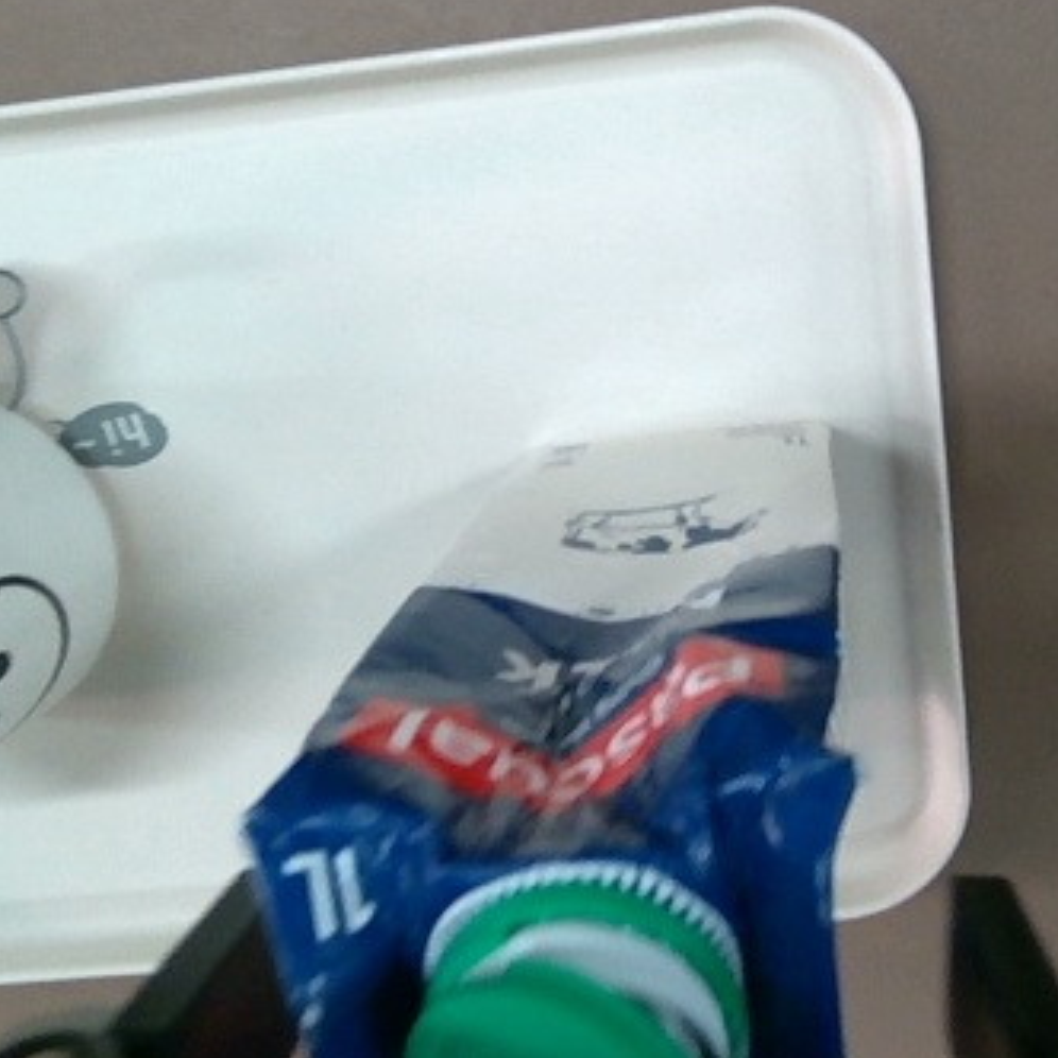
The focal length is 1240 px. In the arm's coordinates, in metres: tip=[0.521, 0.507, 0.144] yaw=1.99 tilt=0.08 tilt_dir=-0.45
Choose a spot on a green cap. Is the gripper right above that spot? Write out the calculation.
Green cap: at (584, 1056)
Going straight down, the gripper lands at: (705, 611)
Offset right in the picture ≈ 0.003 m
Offset up in the picture ≈ 0.021 m (measured in the arm's xy plane; from this camera angle, the point appears below the landing spot)
Picture right, in the arm's axes = (cos(yaw), sin(yaw)) = (cos(1.99), sin(1.99)) = (-0.407, 0.913)
Picture up, in the arm's axes = (-sin(yaw), cos(yaw)) = (-0.913, -0.407)
Move = offset right × picture right + offset up × picture up = 0.003 × (-0.407, 0.913) + 0.021 × (-0.913, -0.407) = (-0.020, -0.006) m
Goal = tip + move = (0.521, 0.507) + (-0.020, -0.006) = (0.501, 0.501) m
Length of the move = √((-0.020)² + (-0.006)²) = 0.021 m
Lined up (within 0.02 m)? 0.021 ≥ 0.02, so no
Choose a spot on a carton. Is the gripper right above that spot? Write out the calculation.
Carton: at (597, 753)
Going straight down, the gripper lands at: (705, 611)
Offset right in the picture ≈ 0.001 m
Offset up in the picture ≈ 0.038 m (measured in the arm's xy plane; from this camera angle, the point appears below the landing spot)
Picture right, in the arm's axes = (cos(yaw), sin(yaw)) = (cos(1.99), sin(1.99)) = (-0.407, 0.913)
Picture up, in the arm's axes = (-sin(yaw), cos(yaw)) = (-0.913, -0.407)
Move = offset right × picture right + offset up × picture up = 0.001 × (-0.407, 0.913) + 0.038 × (-0.913, -0.407) = (-0.035, -0.015) m
Goal = tip + move = (0.521, 0.507) + (-0.035, -0.015) = (0.486, 0.492) m
Length of the move = √((-0.035)² + (-0.015)²) = 0.038 m
Lined up (within 0.02 m)? 0.038 ≥ 0.02, so no
